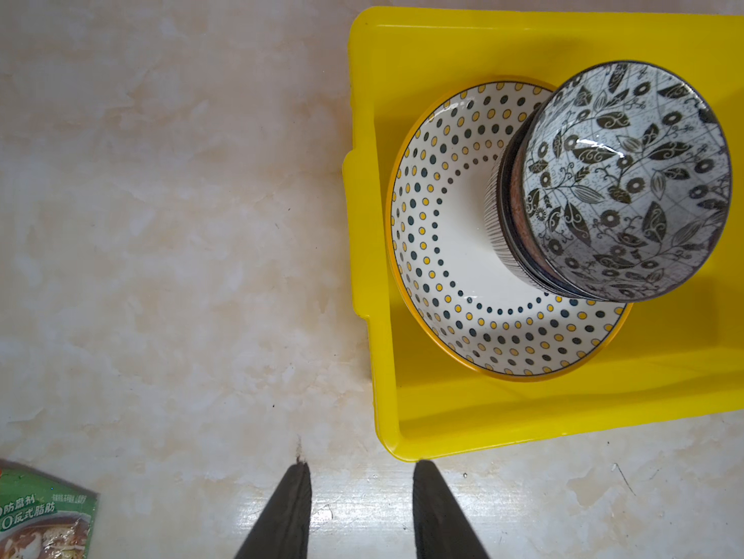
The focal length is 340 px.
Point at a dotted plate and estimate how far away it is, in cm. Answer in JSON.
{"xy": [513, 331], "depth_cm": 26.5}
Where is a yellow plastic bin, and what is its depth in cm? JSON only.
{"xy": [730, 344], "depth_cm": 32.1}
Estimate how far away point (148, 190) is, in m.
0.27
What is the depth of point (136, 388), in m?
0.27
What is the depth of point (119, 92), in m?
0.27
